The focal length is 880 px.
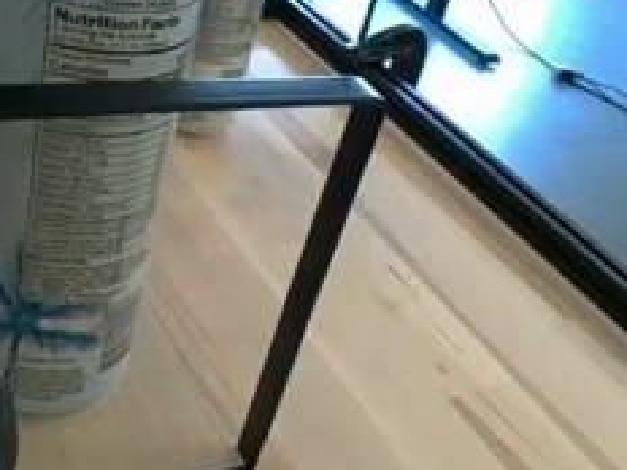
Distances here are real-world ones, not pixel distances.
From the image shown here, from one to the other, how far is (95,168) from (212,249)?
0.233 metres

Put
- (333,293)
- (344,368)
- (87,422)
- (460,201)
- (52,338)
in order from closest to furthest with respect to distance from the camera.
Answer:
(52,338)
(87,422)
(344,368)
(333,293)
(460,201)

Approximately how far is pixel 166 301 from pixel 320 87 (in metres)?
0.226

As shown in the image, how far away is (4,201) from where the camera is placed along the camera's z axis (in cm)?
22.3

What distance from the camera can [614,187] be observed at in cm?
271.6

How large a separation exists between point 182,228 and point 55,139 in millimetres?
247

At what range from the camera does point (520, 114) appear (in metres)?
2.990

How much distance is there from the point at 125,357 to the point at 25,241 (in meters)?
0.069

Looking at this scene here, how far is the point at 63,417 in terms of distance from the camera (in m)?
0.275

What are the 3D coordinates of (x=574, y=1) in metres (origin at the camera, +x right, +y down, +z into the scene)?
(1.209, -1.086, 4.233)

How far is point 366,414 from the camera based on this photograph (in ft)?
1.252

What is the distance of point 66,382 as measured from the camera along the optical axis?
0.868 feet

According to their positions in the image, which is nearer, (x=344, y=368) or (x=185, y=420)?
(x=185, y=420)

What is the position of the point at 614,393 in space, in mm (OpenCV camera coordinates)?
(148, 79, 441)

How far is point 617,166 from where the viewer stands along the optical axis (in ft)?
9.370

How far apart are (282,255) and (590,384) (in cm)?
16.7

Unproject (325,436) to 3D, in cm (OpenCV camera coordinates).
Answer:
(0.5, 8.4, 36.4)

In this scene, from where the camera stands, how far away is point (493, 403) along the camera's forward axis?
16.13 inches

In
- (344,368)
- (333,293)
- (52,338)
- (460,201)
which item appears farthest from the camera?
(460,201)

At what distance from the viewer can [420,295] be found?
46.5 cm

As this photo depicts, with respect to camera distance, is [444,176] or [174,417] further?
[444,176]

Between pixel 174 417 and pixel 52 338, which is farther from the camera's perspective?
pixel 174 417

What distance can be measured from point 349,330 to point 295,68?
29.6 cm
